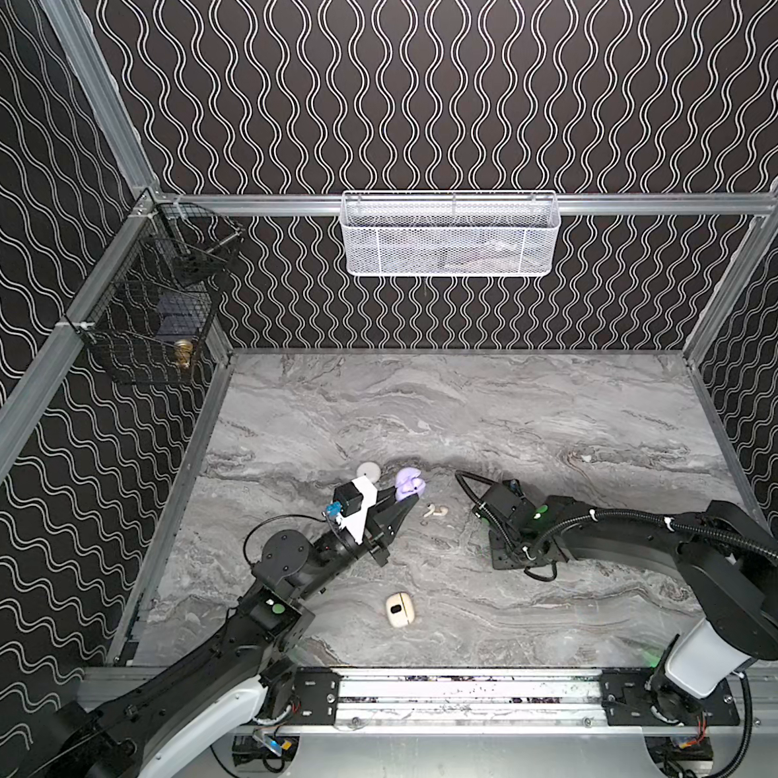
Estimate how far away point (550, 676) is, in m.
0.790
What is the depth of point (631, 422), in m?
1.098
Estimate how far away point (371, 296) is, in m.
1.153
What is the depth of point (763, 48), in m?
0.775
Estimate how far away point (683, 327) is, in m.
1.209
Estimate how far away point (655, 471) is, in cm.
102.0
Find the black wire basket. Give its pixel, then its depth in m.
(155, 302), 0.946 m
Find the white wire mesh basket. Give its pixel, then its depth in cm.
(432, 234), 103.9 cm
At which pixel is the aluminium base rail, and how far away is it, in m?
(373, 701), 0.770 m
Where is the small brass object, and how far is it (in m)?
(181, 347), 0.832 m
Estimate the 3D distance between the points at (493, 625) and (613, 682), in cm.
20.1
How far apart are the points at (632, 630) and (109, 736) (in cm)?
73.9
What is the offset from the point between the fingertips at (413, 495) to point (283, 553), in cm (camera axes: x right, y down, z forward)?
-14.9, 4.5, -13.5
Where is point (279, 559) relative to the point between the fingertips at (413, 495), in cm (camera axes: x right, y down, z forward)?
-15.3, 5.1, -13.8
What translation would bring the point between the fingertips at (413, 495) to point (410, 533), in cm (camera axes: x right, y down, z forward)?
-1.4, 11.2, 20.8
